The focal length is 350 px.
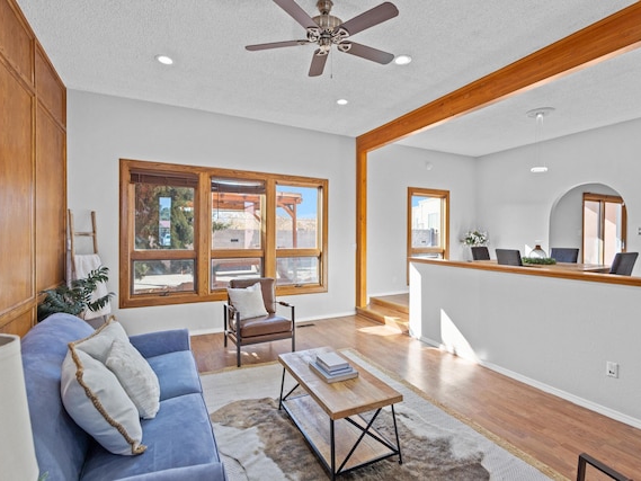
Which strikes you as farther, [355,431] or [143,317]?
[143,317]

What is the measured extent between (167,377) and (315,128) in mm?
4284

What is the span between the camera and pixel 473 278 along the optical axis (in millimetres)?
3810

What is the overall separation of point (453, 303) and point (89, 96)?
498 cm

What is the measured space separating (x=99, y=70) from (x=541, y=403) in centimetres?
521

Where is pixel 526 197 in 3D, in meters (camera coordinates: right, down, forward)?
(3.98, -0.83, 6.57)

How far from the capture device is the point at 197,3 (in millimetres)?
2544

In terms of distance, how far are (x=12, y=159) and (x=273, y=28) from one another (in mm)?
2200

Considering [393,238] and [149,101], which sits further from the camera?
[393,238]

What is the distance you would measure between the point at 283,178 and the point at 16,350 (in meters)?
4.74

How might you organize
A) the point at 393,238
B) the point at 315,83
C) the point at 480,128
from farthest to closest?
the point at 393,238 > the point at 480,128 > the point at 315,83

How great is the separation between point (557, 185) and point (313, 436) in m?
6.09

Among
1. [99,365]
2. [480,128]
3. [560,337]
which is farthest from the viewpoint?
[480,128]

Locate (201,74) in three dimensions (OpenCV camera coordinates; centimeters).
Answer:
(-125, -174, 366)

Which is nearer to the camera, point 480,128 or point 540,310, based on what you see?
point 540,310

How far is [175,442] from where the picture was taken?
5.25ft

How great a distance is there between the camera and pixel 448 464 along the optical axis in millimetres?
2086

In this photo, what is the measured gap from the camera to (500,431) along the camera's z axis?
244 cm

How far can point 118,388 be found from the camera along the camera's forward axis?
158cm

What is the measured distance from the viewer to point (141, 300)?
4.51 metres

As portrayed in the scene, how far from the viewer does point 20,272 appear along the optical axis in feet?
8.89

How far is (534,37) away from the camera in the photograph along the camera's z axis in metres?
2.86

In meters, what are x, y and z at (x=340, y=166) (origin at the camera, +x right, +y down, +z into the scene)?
(0.35, -1.26, 5.83)
